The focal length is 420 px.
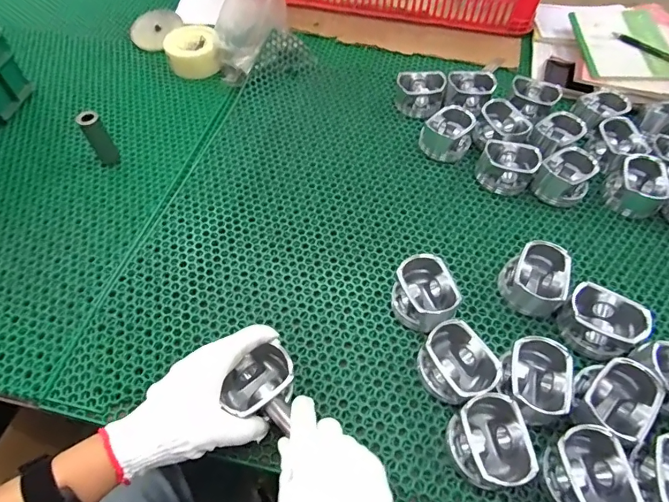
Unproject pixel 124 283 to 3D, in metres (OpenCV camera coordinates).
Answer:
(-0.250, 0.039, 0.501)

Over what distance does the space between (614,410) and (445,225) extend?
27.5cm

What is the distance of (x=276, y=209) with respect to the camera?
57.6 centimetres

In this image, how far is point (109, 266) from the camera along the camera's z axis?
0.517 m

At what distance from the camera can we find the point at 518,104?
0.658m

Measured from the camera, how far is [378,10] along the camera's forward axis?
0.829 m

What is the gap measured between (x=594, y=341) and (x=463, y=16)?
652 millimetres

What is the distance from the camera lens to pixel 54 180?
604 mm

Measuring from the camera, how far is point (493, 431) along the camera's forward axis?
0.406 m

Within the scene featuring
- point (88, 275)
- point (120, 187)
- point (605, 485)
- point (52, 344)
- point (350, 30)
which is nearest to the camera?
point (605, 485)

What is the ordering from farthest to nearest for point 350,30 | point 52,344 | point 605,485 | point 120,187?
1. point 350,30
2. point 120,187
3. point 52,344
4. point 605,485

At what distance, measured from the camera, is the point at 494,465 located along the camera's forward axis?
1.297 ft

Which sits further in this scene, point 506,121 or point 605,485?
point 506,121

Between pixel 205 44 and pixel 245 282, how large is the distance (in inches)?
18.63

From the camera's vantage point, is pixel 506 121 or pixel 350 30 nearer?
pixel 506 121

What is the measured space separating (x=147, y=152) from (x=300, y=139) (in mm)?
233

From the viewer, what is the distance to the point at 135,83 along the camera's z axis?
73.6 cm

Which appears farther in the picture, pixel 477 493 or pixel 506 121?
pixel 506 121

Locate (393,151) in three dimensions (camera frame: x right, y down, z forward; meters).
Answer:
(0.091, -0.153, 0.643)

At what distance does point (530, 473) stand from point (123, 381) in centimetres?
40.2

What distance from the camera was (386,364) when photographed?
1.499 feet

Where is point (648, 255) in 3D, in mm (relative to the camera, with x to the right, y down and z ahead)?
(405, 5, 540)

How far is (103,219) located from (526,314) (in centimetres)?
55.4
